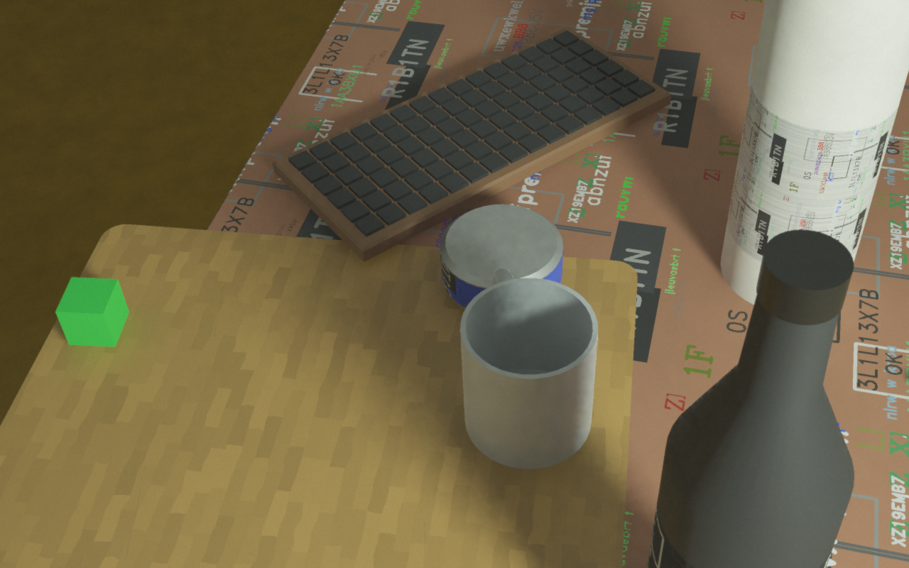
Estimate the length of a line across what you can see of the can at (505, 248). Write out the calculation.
True size: about 8.5 cm
Edge pixels: (441, 265), (560, 234)
Apparent size = sqrt((560 - 441)^2 + (265 - 234)^2) = 123 px
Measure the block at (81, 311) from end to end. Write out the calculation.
True size: about 4.9 cm
Edge pixels: (56, 310), (128, 313)
Apparent size = sqrt((128 - 56)^2 + (313 - 310)^2) = 72 px
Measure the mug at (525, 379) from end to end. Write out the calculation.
True size: about 11.5 cm
Edge pixels: (519, 468), (532, 278)
Apparent size = sqrt((532 - 519)^2 + (468 - 278)^2) = 190 px
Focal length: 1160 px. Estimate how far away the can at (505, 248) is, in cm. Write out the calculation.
Distance from the camera = focal length * true size / apparent size = 1160 * 8.5 / 123 = 80.2 cm
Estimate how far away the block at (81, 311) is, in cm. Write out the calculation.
Distance from the camera = focal length * true size / apparent size = 1160 * 4.9 / 72 = 78.9 cm
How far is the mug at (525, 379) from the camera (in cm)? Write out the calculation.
Distance from the camera = focal length * true size / apparent size = 1160 * 11.5 / 190 = 70.2 cm
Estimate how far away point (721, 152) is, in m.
0.910
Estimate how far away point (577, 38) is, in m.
1.000
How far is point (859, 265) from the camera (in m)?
0.816
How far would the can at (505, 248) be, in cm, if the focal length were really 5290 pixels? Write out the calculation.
Distance from the camera = focal length * true size / apparent size = 5290 * 8.5 / 123 = 365.6 cm
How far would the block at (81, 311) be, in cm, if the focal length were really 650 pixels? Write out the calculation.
Distance from the camera = focal length * true size / apparent size = 650 * 4.9 / 72 = 44.2 cm
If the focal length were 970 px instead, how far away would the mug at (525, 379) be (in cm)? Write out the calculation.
Distance from the camera = focal length * true size / apparent size = 970 * 11.5 / 190 = 58.7 cm
